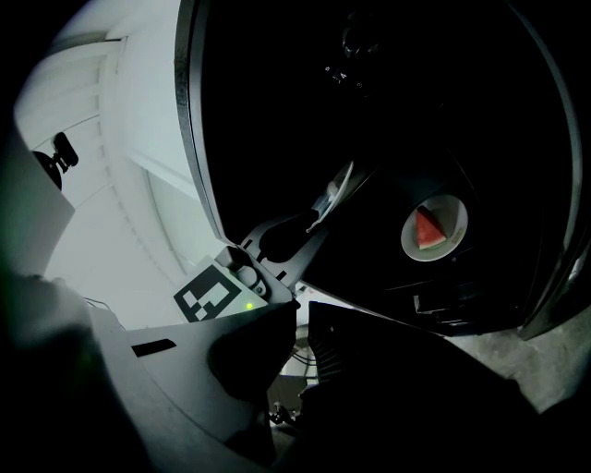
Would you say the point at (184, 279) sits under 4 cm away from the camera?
no

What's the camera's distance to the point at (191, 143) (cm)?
The depth is 8.8 cm.

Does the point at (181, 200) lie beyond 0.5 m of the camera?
yes

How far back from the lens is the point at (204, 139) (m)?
Depth: 0.083 m.

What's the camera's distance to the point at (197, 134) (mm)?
The depth is 80 mm.

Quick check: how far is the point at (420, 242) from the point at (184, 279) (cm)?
The distance is about 34.3 cm.

